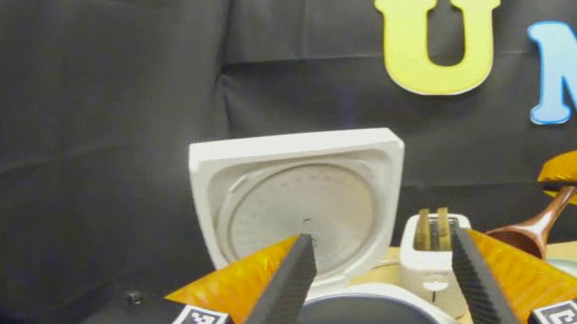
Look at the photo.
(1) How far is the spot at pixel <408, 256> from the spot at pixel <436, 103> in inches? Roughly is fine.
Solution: It's about 19 inches.
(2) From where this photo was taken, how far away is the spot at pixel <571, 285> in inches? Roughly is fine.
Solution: Roughly 3 inches.
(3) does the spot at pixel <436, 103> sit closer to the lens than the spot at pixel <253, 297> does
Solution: No.
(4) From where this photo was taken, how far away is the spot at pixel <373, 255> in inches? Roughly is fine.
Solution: Around 19 inches.
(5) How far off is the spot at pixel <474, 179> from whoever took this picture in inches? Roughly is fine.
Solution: Roughly 30 inches.
